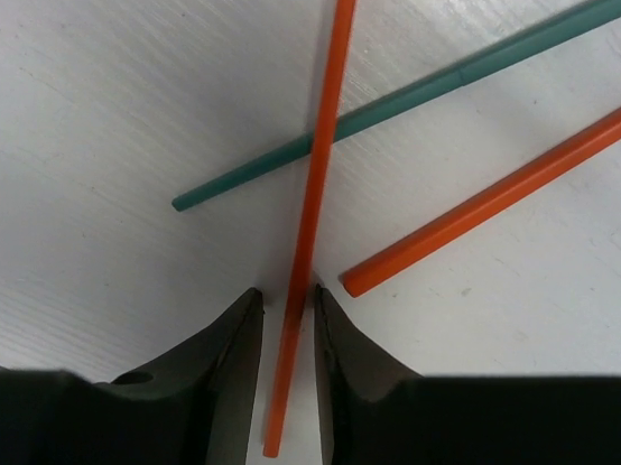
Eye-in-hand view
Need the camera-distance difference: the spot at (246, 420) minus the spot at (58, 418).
Roughly 87 mm

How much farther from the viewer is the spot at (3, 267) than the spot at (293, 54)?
Roughly 32 mm

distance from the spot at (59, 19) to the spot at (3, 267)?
Roughly 83 mm

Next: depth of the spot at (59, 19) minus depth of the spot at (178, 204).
Roughly -23 mm

